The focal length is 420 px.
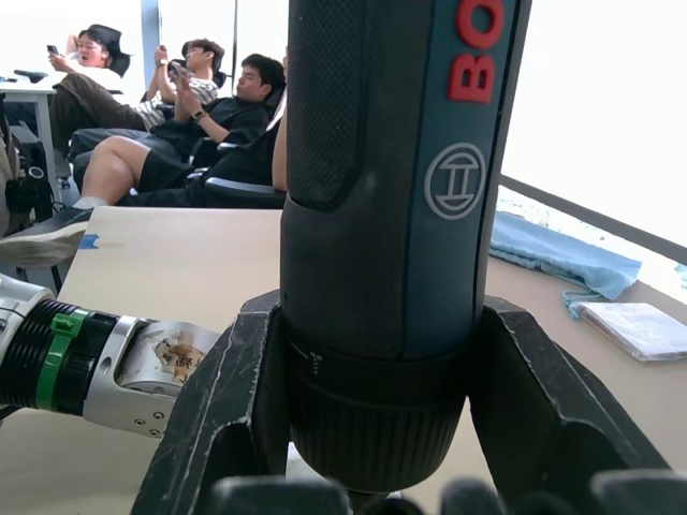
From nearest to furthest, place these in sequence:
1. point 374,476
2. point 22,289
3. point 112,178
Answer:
1. point 374,476
2. point 22,289
3. point 112,178

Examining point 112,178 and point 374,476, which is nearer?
point 374,476

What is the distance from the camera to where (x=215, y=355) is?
0.226 feet

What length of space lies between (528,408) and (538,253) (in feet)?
2.222

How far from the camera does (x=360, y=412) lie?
0.076 metres

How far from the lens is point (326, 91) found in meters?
0.062

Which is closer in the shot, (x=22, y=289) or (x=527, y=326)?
(x=527, y=326)

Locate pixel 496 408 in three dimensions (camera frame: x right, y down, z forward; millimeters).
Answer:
(27, 27, 74)

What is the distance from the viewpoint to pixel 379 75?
0.058m

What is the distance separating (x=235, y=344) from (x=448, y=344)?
3.6 cm

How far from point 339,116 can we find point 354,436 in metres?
0.057

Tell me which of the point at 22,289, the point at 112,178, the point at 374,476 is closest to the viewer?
the point at 374,476

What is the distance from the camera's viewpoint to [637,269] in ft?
2.329

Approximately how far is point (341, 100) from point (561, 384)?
2.07 inches

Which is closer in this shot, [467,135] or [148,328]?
[467,135]

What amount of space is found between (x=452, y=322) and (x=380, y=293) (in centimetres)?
1.5

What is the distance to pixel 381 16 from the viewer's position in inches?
2.25

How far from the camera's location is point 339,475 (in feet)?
0.281

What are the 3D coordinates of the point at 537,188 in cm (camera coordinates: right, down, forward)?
(48.0, -15.8, 103.9)

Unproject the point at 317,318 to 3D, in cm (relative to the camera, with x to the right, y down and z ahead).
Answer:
(-0.4, 1.1, 7.3)

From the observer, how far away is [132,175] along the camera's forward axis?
1.322 m

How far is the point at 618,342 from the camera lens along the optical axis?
50.8 centimetres
